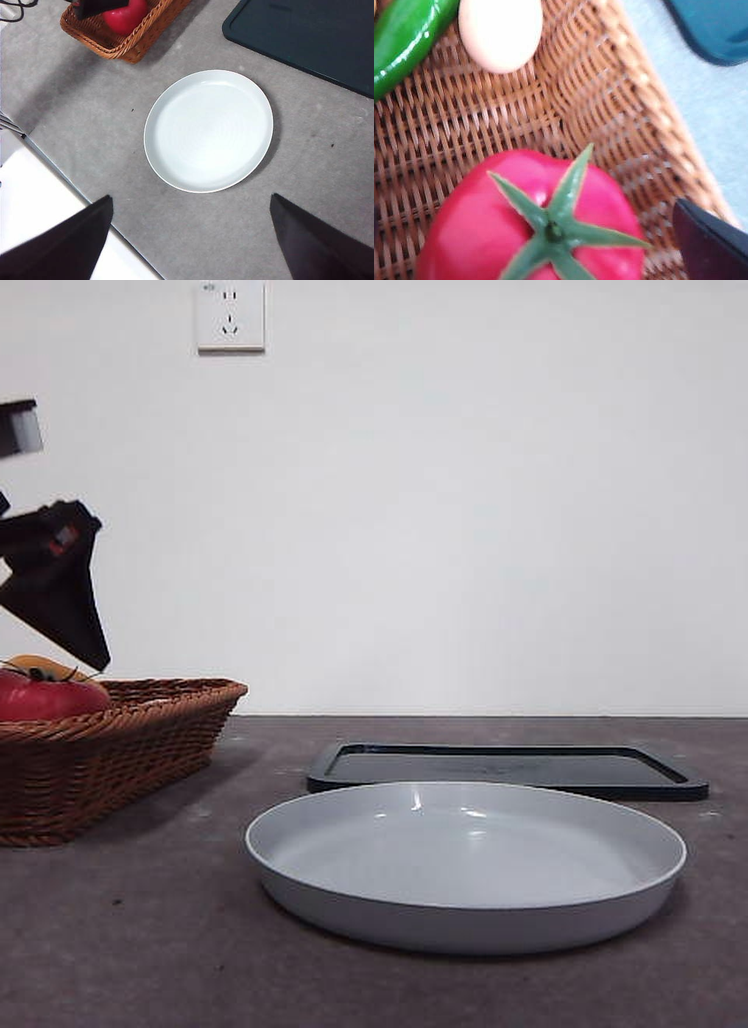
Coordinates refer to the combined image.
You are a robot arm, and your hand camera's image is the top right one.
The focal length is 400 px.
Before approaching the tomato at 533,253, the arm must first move 1 millimeter right and 12 millimeters down.
